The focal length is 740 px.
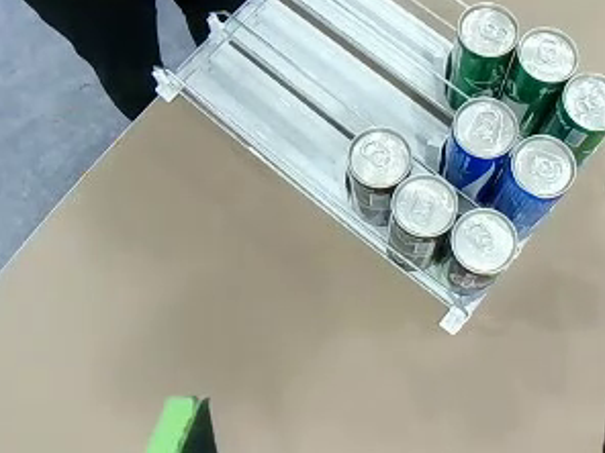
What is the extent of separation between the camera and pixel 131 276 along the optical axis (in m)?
0.690

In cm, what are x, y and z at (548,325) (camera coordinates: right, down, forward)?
(22.3, 9.3, 64.5)

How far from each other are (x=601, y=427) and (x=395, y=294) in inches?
8.99

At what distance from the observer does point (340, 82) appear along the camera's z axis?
2.347 ft

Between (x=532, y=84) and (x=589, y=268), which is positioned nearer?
(x=532, y=84)

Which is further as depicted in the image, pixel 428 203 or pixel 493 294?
pixel 493 294

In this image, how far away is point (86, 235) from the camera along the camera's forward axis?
0.705m

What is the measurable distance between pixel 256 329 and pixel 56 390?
0.672 feet

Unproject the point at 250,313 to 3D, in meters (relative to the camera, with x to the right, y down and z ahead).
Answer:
(-0.049, 0.079, 0.672)

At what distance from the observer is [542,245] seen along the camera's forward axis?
0.664 m

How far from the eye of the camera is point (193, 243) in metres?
0.693

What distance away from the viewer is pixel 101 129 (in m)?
1.702

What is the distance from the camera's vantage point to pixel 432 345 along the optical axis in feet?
2.135

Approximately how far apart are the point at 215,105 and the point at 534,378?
0.401 metres

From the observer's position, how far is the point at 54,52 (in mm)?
1765

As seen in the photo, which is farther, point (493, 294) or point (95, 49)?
point (95, 49)

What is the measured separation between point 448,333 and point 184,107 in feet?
1.113
